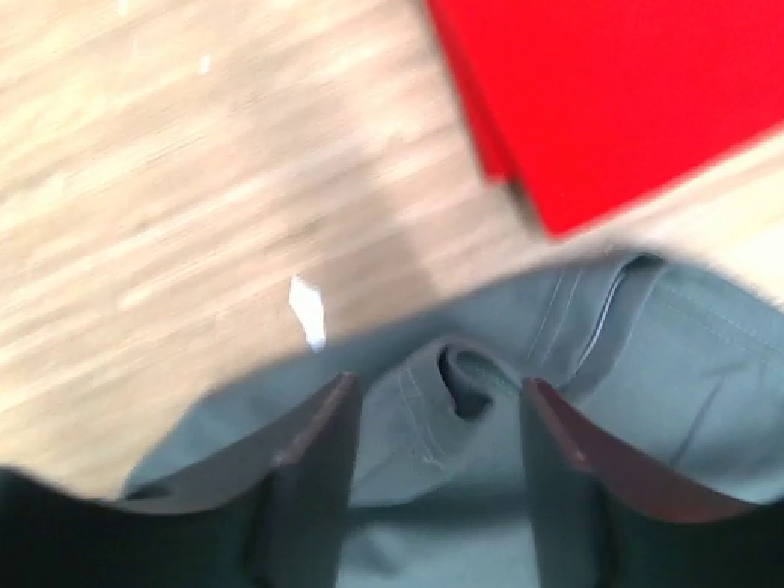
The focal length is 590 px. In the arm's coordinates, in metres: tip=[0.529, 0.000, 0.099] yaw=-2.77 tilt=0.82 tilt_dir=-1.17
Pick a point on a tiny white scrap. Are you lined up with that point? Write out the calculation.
Tiny white scrap: pixel (305, 299)
Going straight down, the gripper lands at: (446, 361)
Offset right in the image ≈ -0.054 m
Offset up in the image ≈ 0.022 m
Image right, in the arm's axes = (cos(yaw), sin(yaw)) = (cos(-2.77), sin(-2.77)) = (-0.932, -0.363)
Image up, in the arm's axes = (-sin(yaw), cos(yaw)) = (0.363, -0.932)
Move = offset right * image right + offset up * image up = -0.054 * (-0.932, -0.363) + 0.022 * (0.363, -0.932) = (0.058, -0.001) m
New position = tip + move = (0.529, 0.000) + (0.058, -0.001) = (0.587, -0.001) m
Length of the move = sqrt(0.058^2 + (-0.001)^2) = 0.058 m
Lined up (within 0.02 m)? 0.058 >= 0.02, so no
